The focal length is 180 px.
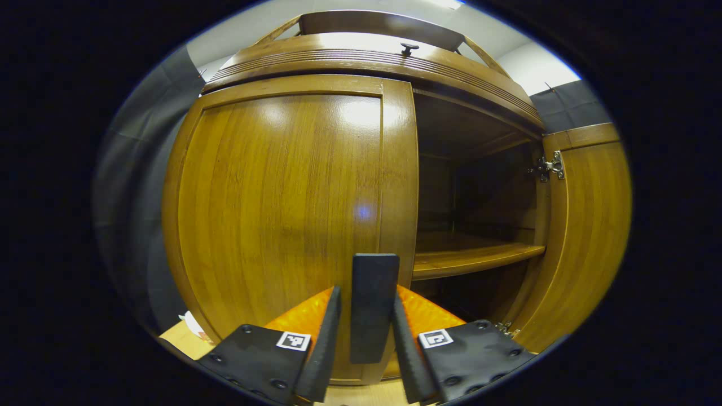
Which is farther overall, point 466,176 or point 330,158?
point 466,176

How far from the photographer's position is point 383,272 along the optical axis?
0.112 meters

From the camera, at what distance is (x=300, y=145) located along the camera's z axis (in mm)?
142

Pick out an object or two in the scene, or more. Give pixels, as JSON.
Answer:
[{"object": "hinge", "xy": [550, 167]}]

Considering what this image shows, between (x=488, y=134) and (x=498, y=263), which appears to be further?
(x=488, y=134)

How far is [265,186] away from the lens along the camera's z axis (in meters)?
0.139

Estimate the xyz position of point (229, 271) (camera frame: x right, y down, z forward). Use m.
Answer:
(-0.128, 0.073, 0.133)

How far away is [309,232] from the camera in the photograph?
0.471 feet

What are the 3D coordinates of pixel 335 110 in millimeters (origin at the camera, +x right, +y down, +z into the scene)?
(-22, -101, 146)

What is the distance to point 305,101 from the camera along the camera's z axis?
0.465 ft

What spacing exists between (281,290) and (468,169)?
1.757 feet

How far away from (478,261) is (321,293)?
177 millimetres

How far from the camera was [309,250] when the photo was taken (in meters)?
0.144

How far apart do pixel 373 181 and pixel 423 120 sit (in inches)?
7.09

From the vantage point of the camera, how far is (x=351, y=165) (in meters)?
0.147

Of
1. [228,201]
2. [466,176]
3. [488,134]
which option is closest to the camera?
[228,201]

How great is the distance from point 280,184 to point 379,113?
11.8cm

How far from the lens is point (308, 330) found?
0.071 meters
